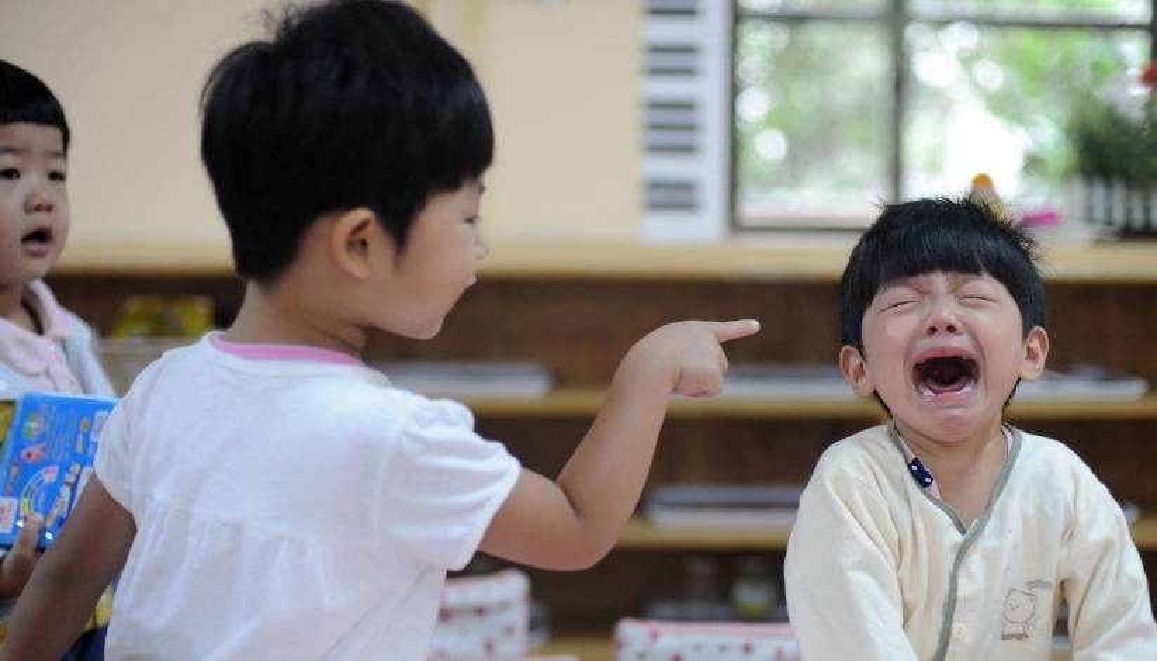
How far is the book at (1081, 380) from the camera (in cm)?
598.4
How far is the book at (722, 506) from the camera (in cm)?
619.1
